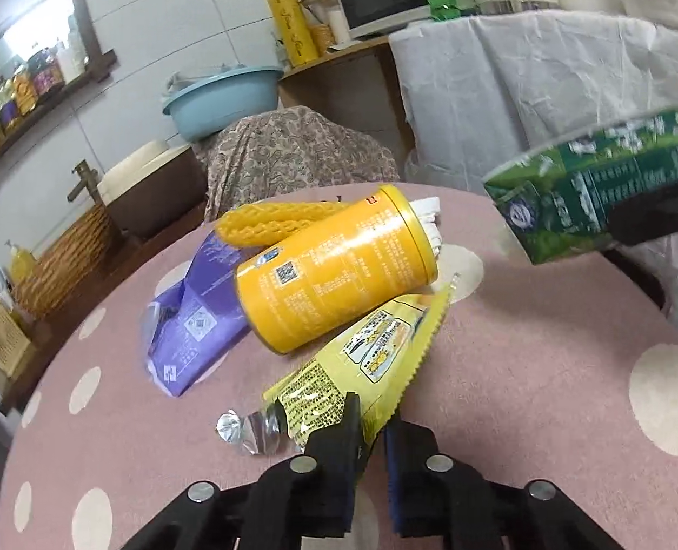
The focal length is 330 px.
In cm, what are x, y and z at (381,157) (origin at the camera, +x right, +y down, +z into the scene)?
(12.1, -35.9, 95.9)

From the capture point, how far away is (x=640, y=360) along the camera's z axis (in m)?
0.123

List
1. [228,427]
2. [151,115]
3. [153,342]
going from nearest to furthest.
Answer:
[228,427], [153,342], [151,115]

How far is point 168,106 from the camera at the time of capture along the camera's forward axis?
720mm

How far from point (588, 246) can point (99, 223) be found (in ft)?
2.858

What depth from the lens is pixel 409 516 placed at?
59mm

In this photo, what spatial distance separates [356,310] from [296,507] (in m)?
0.133

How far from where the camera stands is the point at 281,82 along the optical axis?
43.47 inches

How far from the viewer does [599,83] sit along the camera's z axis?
0.322 m

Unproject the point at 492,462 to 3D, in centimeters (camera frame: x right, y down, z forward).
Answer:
(6.9, 8.5, 12.2)

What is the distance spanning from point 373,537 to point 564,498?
0.099 m

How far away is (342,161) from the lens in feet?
2.824

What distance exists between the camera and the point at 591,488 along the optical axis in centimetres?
9.0

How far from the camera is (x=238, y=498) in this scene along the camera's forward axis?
0.214 ft

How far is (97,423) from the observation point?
0.239 meters

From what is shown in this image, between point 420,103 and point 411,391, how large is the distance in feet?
2.149

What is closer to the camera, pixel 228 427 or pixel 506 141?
pixel 228 427

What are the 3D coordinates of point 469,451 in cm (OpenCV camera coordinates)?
(6.0, 8.2, 13.1)

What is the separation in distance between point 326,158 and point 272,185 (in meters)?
0.174

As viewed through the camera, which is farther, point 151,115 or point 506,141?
point 151,115

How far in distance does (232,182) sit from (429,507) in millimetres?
749

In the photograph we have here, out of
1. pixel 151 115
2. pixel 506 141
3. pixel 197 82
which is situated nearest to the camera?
pixel 506 141

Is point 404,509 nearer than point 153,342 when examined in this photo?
Yes
